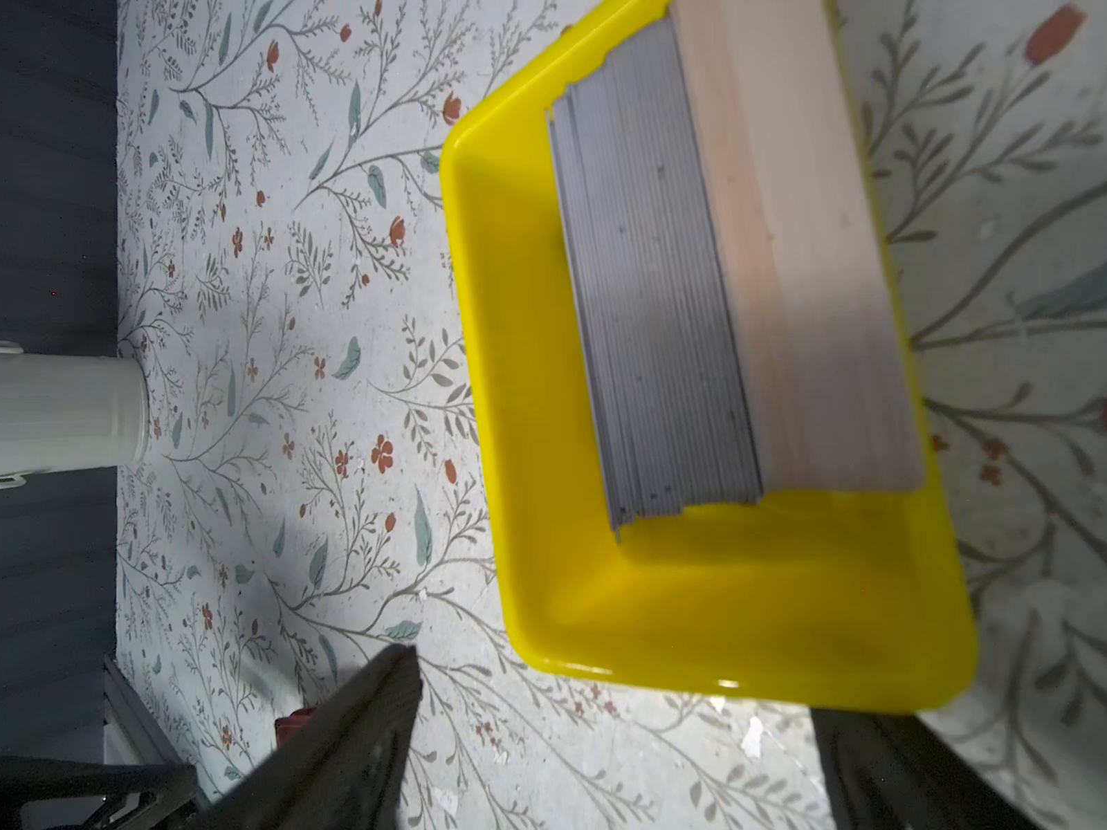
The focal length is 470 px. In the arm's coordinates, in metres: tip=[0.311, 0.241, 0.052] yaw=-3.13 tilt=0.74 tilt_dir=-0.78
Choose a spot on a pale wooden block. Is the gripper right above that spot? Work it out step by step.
Pale wooden block: at (787, 252)
Going straight down, the gripper lands at: (702, 607)
Gap right in the picture ≈ 0.034 m
Gap up in the picture ≈ 0.073 m
Picture right, in the arm's axes = (cos(yaw), sin(yaw)) = (cos(-3.13), sin(-3.13)) = (-1.000, -0.012)
Picture up, in the arm's axes = (-sin(yaw), cos(yaw)) = (0.012, -1.000)
Move = gap right × picture right + gap up × picture up = 0.034 × (-1.000, -0.012) + 0.073 × (0.012, -1.000) = (-0.033, -0.073) m
Goal = tip + move = (0.311, 0.241) + (-0.033, -0.073) = (0.278, 0.168) m
Distance to move = √((-0.033)² + (-0.073)²) = 0.080 m
Lined up (within 0.02 m)? 0.080 ≥ 0.02, so no
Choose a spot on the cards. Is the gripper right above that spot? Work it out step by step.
Cards: at (656, 286)
Going straight down, the gripper lands at: (702, 607)
Gap right in the picture ≈ 0.011 m (measured parallel to the ground, though from here the point appears left of the landing spot)
Gap up in the picture ≈ 0.071 m
Picture right, in the arm's axes = (cos(yaw), sin(yaw)) = (cos(-3.13), sin(-3.13)) = (-1.000, -0.012)
Picture up, in the arm's axes = (-sin(yaw), cos(yaw)) = (0.012, -1.000)
Move = gap right × picture right + gap up × picture up = 0.011 × (-1.000, -0.012) + 0.071 × (0.012, -1.000) = (-0.010, -0.071) m
Goal = tip + move = (0.311, 0.241) + (-0.010, -0.071) = (0.301, 0.170) m
Distance to move = √((-0.010)² + (-0.071)²) = 0.072 m
Lined up (within 0.02 m)? 0.072 ≥ 0.02, so no
